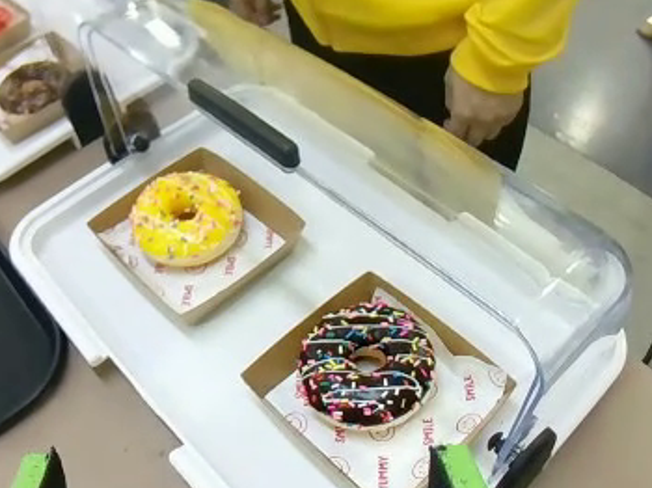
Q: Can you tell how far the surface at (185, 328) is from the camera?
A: Its depth is about 515 mm.
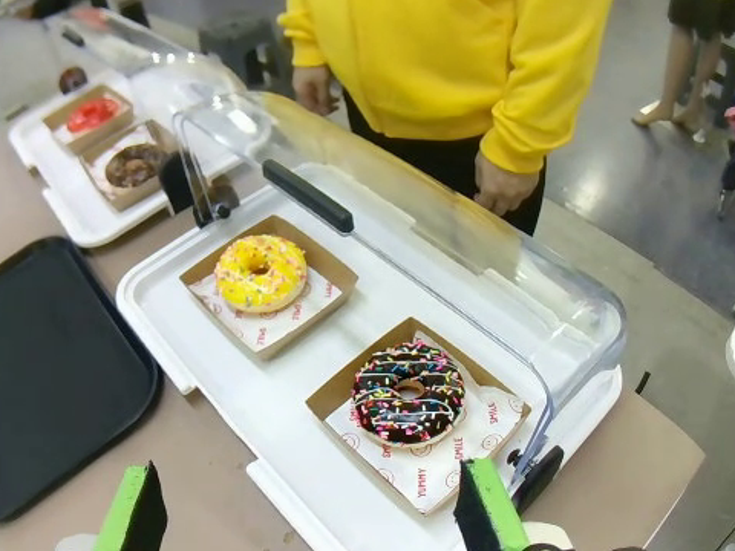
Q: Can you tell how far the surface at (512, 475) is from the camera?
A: Its depth is about 389 mm.
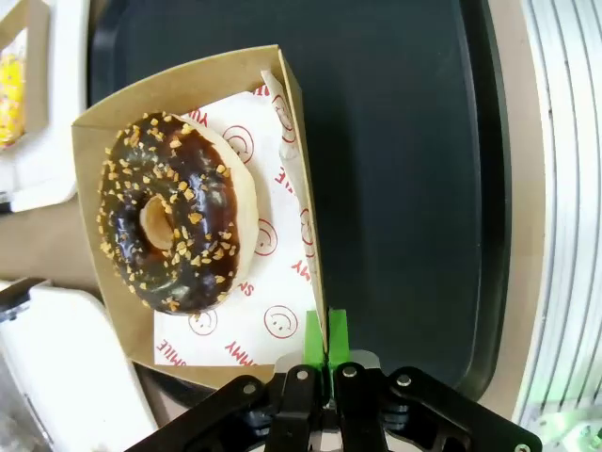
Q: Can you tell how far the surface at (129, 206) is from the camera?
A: Its depth is about 136 mm.
